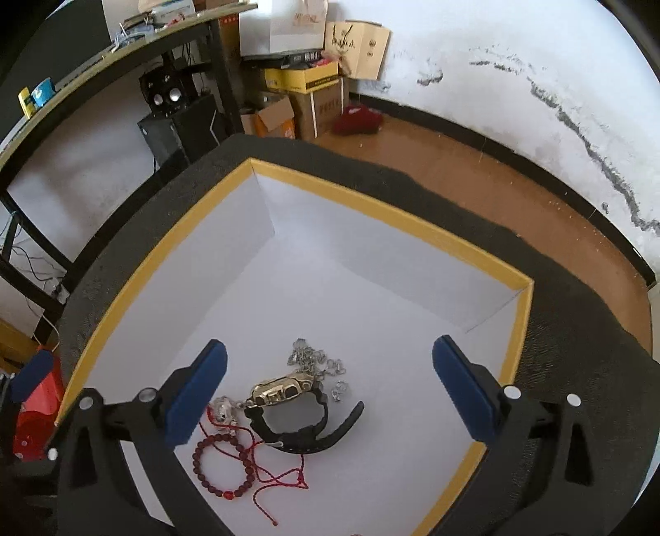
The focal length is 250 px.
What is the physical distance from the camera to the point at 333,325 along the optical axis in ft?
0.75

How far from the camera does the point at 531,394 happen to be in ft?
0.59

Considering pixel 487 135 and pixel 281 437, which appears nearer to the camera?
pixel 281 437

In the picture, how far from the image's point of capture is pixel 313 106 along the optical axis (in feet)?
3.32

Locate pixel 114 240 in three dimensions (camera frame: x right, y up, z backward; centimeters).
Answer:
(-36.4, 5.0, -30.7)

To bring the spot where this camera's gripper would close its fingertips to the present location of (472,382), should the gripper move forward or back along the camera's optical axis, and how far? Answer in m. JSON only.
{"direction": "back", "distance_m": 0.057}

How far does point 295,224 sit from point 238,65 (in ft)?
3.59

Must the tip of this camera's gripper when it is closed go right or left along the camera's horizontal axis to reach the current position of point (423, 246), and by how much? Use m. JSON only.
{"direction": "right", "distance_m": 0.061}

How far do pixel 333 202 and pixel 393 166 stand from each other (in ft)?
3.22

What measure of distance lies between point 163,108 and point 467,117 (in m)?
1.41

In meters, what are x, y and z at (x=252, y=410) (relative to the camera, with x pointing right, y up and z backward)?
(-0.060, -0.105, -0.163)

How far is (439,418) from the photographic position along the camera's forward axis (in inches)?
7.02

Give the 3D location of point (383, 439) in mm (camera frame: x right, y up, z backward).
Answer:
(43, -141, -174)

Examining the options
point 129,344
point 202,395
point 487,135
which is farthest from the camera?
point 487,135

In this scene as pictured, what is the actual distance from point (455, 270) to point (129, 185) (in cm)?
135.0

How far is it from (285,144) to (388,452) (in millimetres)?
461

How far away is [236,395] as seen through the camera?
0.647 feet

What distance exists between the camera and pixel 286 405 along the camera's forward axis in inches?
7.58

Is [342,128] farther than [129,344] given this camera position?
Yes

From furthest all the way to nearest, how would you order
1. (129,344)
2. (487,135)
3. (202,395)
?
(487,135) → (129,344) → (202,395)

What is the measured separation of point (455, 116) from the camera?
1058 mm

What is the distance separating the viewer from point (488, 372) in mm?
74

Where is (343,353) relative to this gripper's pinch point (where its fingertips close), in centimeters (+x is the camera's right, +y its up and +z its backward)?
(0.9, -3.7, -8.6)

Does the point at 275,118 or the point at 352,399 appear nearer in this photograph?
the point at 352,399

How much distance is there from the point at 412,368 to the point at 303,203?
17.1cm

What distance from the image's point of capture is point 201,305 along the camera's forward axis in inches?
8.81

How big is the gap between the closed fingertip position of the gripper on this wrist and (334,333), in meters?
0.10
